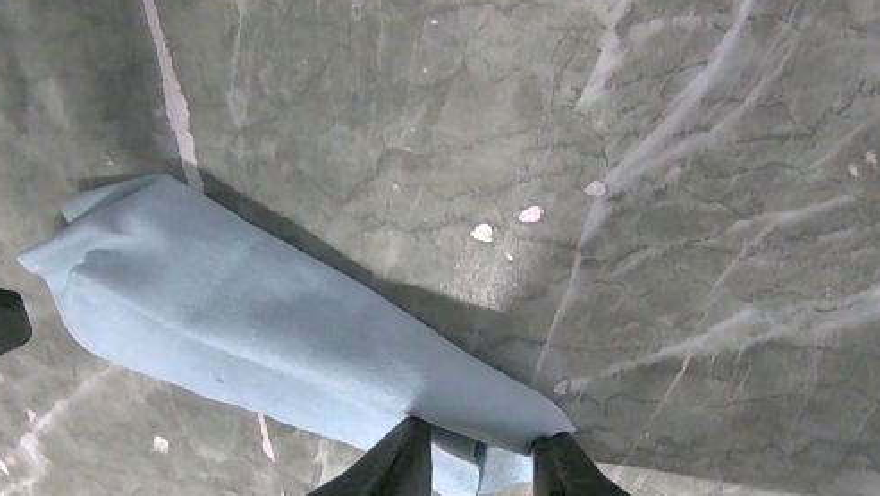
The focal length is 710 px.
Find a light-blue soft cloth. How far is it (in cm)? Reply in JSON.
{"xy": [170, 289], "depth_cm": 15.8}
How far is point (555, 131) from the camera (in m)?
0.12
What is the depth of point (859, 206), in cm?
10.7
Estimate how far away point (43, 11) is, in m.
0.15
